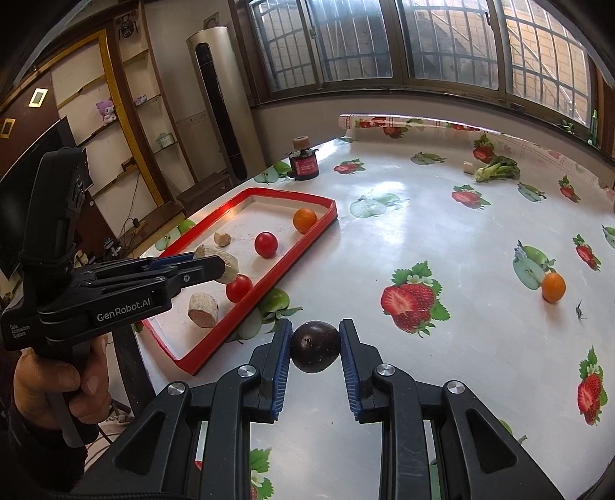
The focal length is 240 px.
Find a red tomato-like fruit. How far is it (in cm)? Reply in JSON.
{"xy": [238, 289], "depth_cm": 25.5}
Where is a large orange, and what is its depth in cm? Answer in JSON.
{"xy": [304, 219], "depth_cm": 32.5}
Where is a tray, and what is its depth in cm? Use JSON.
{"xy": [257, 210], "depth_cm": 42.1}
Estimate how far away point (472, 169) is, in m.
0.397
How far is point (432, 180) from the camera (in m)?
0.402
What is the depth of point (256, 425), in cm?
16.7
